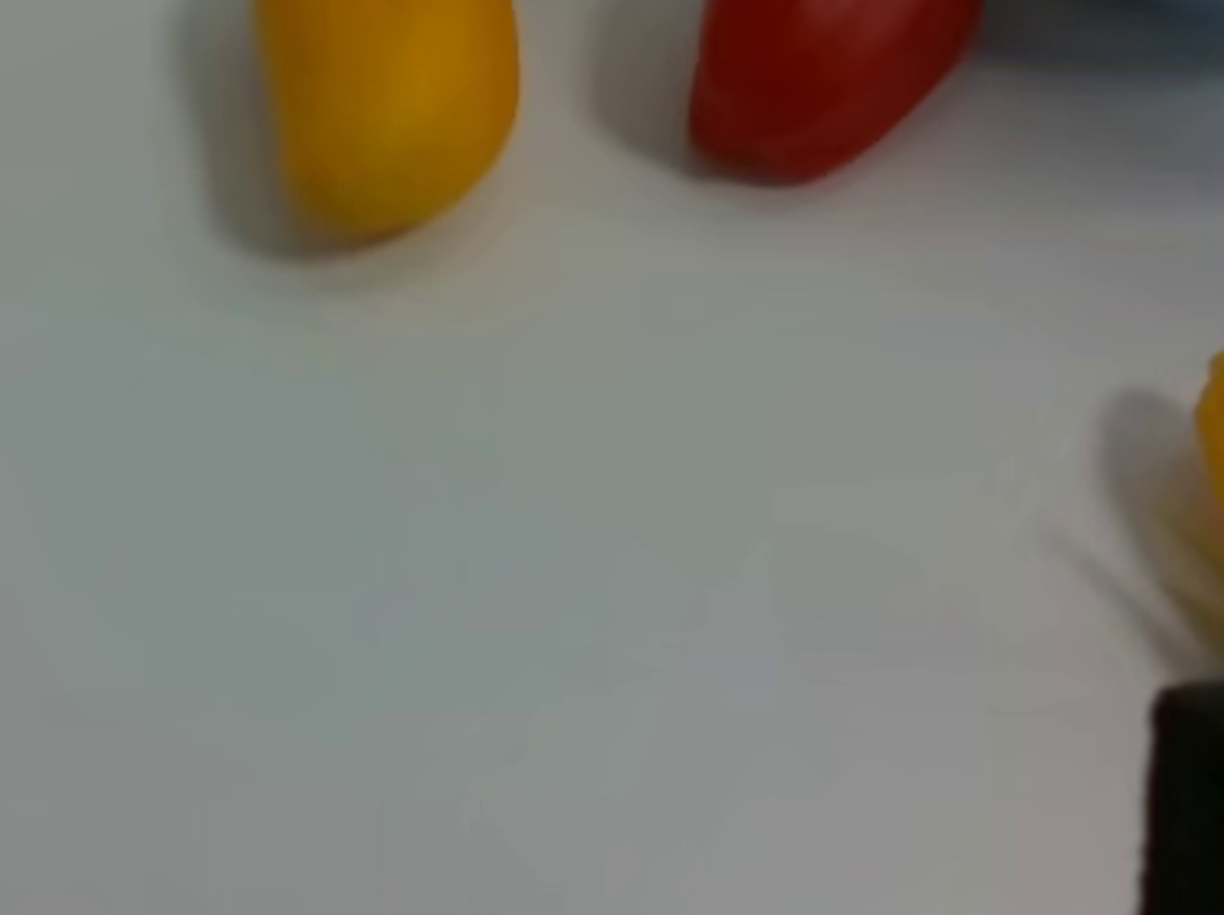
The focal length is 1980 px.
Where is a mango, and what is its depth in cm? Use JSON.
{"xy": [388, 31], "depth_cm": 39.5}
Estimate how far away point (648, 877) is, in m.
0.334
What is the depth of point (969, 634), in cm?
36.6
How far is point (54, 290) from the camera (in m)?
0.416
